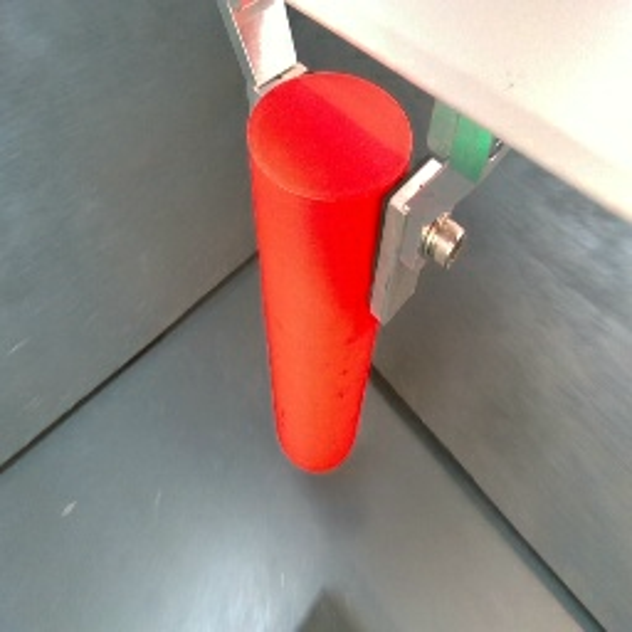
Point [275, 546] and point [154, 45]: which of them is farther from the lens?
Point [154, 45]
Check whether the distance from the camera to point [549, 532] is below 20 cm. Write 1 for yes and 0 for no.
0
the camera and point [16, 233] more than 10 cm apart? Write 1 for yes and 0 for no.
1
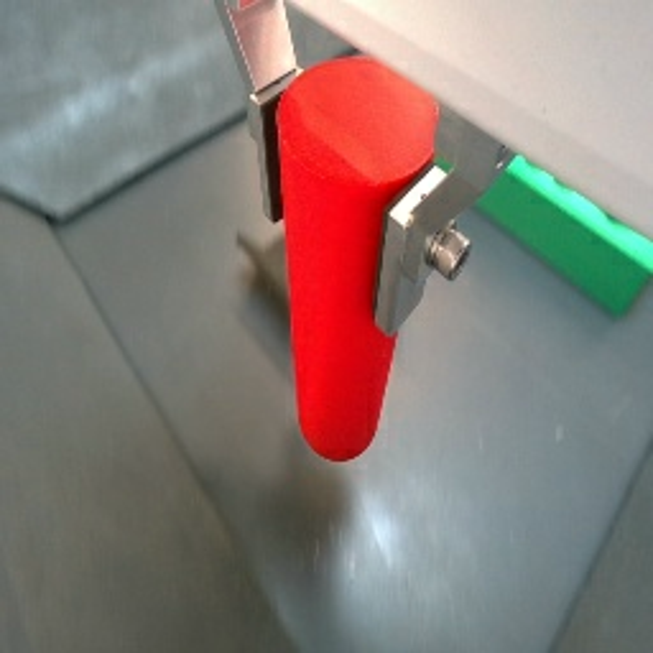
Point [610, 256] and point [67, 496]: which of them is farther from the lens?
Point [610, 256]
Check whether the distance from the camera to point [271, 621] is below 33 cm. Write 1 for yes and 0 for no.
1
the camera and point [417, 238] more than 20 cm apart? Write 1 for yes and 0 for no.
0
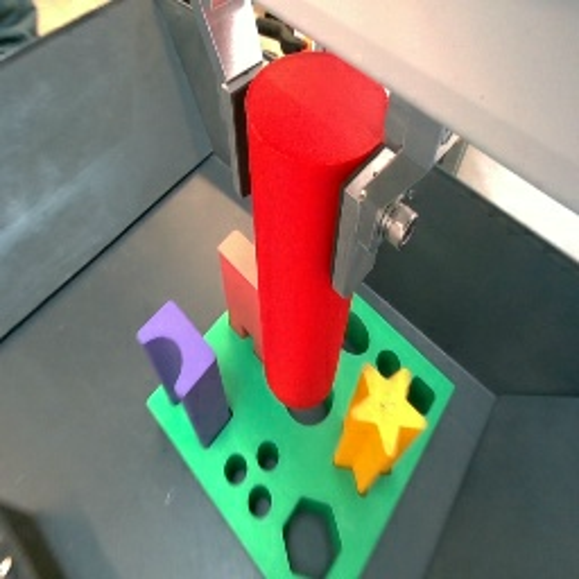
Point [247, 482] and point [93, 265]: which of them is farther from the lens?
Point [93, 265]
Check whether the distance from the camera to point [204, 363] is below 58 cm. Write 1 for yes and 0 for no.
1
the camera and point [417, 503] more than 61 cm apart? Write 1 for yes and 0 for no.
0
